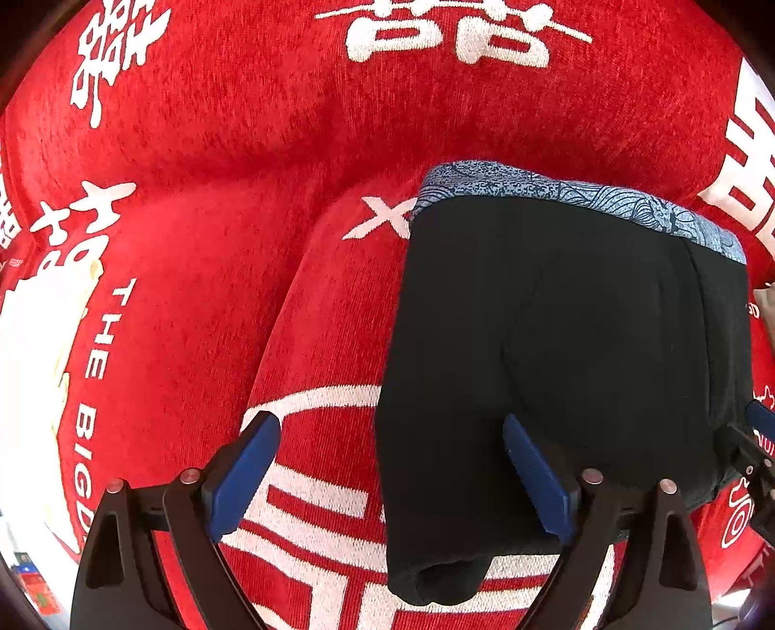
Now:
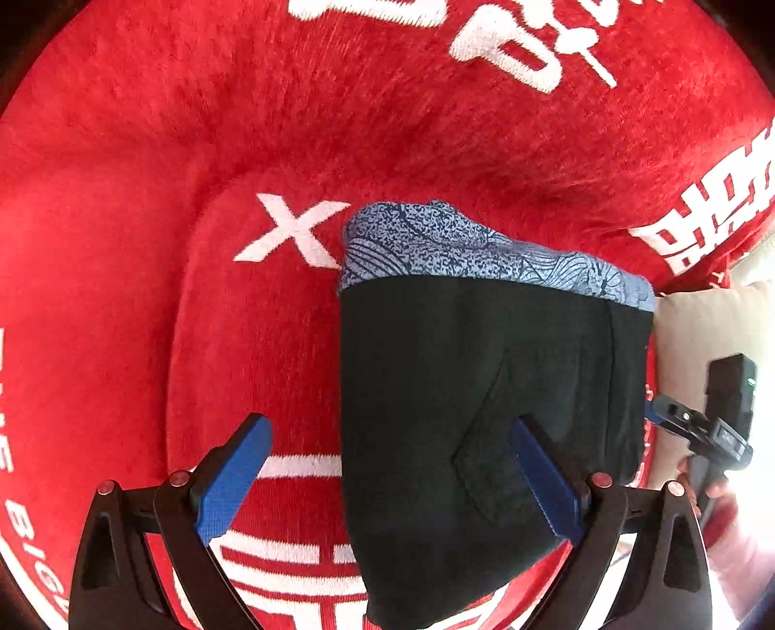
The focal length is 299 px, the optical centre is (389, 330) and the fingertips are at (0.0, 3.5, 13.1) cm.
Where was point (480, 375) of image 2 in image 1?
[522, 277]
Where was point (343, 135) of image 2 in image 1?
[419, 145]
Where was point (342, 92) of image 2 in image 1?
[403, 105]
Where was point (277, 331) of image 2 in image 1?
[367, 286]
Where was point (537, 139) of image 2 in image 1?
[561, 108]
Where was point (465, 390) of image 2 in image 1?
[507, 291]
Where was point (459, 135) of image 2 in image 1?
[502, 123]
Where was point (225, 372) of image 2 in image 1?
[319, 323]
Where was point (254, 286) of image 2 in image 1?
[353, 255]
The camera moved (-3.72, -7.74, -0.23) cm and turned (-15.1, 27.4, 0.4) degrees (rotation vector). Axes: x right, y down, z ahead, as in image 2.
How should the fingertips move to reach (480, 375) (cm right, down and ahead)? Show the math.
Same point in image 1: (522, 277)
Lens distortion: small
With the camera's turn undone = (522, 277) rotated by (15.1, -27.4, -0.4) degrees = (374, 197)
Shift in y = 197 − 375 = -178 px
Pixels from centre = 197 − 330 = -133 px
Depth = (focal length × move down − pixels from centre × move ahead) / shift = (299 × (-7.74) − (-133) × (-0.23)) / (-178) = (-2314.26 − 30.59) / (-178) = -2344.85 / (-178) = 13.2 cm
Right of the camera ≈ 4.1 cm
Down from the camera ≈ 2.1 cm
Offset = (right, down, depth) − fingertips = (4.1, 2.1, 13.2) − (0.0, 3.5, 13.1) = (4.1, -1.4, 0.1) cm
If I closed now, would that point be between the fingertips? maybe
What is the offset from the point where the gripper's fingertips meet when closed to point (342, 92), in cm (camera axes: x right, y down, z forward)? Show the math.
Same point in image 1: (403, 105)
Lens distortion: too large to triangulate
Estimated depth ≈ 11.5 cm
Right of the camera ≈ -2.4 cm
Down from the camera ≈ -12.1 cm
Offset = (right, down, depth) − fingertips = (-2.4, -12.1, 11.5) − (0.0, 3.5, 13.1) = (-2.4, -15.6, -1.6) cm
If I closed now, would that point be between the fingertips? no
